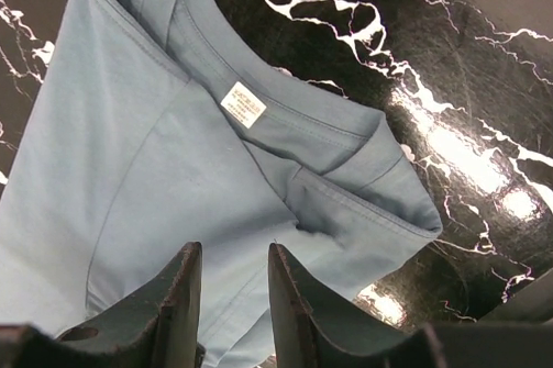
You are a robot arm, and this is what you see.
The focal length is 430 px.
Is the cloth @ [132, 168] left or right of the robot hand?
Left.

How far is the fingertip position from the white label in millimetres?
157 mm.

gripper pushed 210 mm where it points... still short of the cloth?
No.

